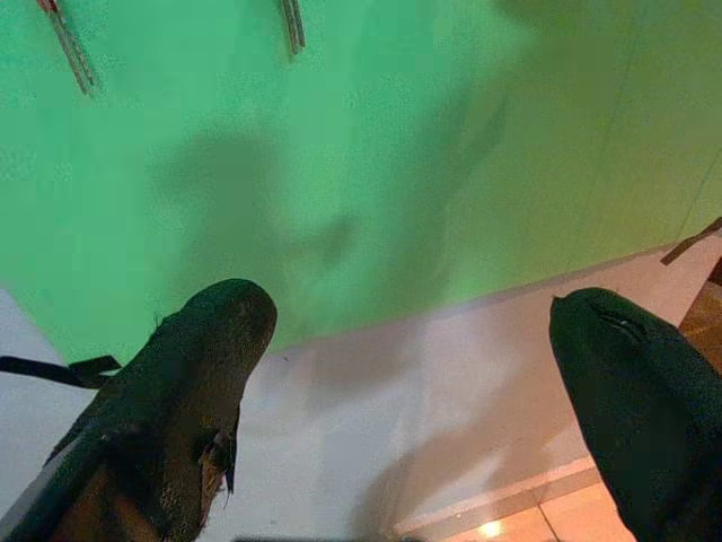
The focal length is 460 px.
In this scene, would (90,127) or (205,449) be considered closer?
(205,449)

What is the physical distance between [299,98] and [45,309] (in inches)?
7.73

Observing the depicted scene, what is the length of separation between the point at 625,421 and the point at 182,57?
22.5cm

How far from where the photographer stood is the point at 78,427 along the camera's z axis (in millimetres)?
59

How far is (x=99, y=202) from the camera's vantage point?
0.798ft

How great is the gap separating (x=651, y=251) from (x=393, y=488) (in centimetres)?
43.5

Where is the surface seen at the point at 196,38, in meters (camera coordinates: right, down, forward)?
(-0.077, -0.106, 0.210)

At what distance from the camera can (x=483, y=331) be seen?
0.436m

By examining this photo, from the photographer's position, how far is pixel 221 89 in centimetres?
22.8

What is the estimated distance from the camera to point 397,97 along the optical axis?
259 mm

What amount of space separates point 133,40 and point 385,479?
55.5 cm

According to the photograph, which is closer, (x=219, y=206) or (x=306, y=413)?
(x=219, y=206)

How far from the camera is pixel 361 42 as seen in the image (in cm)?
23.5

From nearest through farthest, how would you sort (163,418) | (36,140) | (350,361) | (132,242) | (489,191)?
(163,418), (36,140), (132,242), (489,191), (350,361)

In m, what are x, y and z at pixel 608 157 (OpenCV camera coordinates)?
(0.175, -0.082, 0.330)

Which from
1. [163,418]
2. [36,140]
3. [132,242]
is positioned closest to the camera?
[163,418]

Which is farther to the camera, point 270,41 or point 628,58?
point 628,58

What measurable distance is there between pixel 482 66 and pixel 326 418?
338 mm

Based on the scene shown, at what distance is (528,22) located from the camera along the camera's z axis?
0.831 feet

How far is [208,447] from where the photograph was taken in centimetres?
7.2

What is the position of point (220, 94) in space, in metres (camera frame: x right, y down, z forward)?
(-0.072, -0.088, 0.229)

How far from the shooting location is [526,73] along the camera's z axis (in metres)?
0.271

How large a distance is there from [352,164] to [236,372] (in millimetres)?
212
